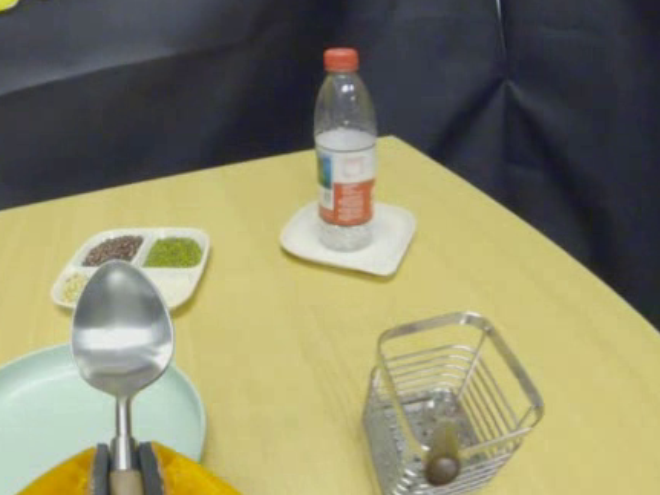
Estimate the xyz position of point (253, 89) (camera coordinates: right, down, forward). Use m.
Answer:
(-0.126, -0.331, 0.860)

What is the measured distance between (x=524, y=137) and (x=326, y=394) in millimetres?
891

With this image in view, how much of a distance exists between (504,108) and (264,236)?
75.1cm

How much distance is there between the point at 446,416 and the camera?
0.326 m

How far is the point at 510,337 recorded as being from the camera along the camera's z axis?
406 millimetres

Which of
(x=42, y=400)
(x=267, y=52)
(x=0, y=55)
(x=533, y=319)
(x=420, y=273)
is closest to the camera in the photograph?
(x=42, y=400)

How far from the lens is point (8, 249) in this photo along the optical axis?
0.558 m

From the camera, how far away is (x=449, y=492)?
248 mm

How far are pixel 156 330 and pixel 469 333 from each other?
322mm

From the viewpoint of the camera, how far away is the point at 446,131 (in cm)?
103.3

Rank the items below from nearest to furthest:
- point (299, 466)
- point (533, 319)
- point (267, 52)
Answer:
point (299, 466), point (533, 319), point (267, 52)

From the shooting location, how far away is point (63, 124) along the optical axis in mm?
740

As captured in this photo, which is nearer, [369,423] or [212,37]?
[369,423]

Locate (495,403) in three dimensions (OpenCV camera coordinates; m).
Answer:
(0.135, 0.129, 0.340)

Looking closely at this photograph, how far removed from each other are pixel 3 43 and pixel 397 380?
819 mm

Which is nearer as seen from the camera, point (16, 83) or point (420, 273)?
point (420, 273)

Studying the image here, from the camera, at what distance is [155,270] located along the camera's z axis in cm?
49.3

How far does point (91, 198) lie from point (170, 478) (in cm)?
69.8

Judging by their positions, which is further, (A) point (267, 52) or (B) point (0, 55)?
(A) point (267, 52)

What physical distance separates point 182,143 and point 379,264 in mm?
522

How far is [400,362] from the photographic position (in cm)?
38.4

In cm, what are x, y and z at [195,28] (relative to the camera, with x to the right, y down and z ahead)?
(-20.6, -43.9, 76.1)

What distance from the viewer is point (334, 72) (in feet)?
1.470
